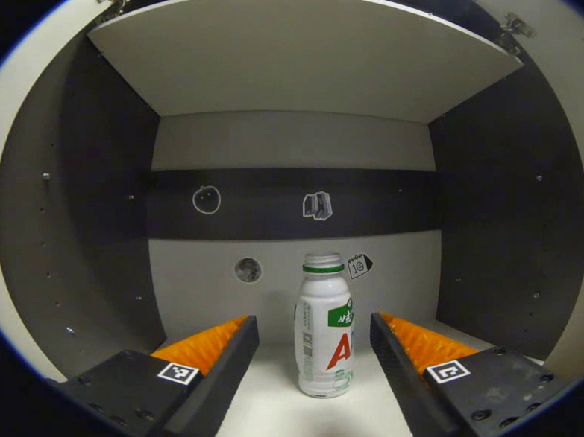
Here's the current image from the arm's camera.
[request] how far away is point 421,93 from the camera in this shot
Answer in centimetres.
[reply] 27.5
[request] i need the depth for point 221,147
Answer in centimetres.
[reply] 35.7
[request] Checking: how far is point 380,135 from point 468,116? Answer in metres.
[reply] 0.163
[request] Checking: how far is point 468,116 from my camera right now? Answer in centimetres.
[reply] 26.6
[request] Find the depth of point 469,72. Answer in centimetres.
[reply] 19.2
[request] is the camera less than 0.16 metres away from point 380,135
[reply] No
